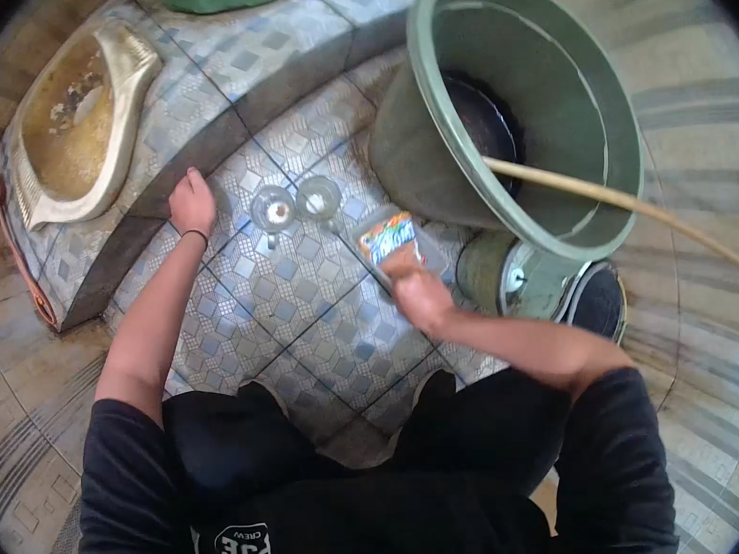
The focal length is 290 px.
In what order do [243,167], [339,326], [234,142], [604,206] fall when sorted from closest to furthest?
[604,206]
[234,142]
[243,167]
[339,326]

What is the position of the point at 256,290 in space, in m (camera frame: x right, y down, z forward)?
(-0.235, 0.028, 0.577)

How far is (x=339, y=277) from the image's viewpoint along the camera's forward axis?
2.009 feet

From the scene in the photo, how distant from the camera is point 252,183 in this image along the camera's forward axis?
0.534m

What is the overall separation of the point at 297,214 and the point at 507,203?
435 millimetres

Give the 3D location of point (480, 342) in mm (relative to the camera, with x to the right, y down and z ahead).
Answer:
(149, 86, 366)

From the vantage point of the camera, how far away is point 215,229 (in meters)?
0.535

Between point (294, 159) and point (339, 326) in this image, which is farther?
point (339, 326)

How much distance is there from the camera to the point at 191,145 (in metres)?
0.359

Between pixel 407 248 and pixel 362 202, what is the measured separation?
0.146 m

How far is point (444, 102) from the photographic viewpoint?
200 mm

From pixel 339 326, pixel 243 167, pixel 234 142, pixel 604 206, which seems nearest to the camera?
pixel 604 206

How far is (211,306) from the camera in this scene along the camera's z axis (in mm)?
559

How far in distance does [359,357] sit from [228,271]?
0.347 metres

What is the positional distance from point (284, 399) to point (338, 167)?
536 millimetres

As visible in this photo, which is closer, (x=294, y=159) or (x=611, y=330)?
(x=294, y=159)

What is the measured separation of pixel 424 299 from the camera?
43.7 cm

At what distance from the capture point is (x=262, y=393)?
0.572 m

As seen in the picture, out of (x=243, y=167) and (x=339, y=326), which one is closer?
(x=243, y=167)

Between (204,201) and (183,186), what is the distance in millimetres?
50

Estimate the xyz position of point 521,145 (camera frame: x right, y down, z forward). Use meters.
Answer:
(0.334, -0.293, 0.531)

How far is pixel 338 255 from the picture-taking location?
606 millimetres

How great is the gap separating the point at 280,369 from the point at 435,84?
60.6cm
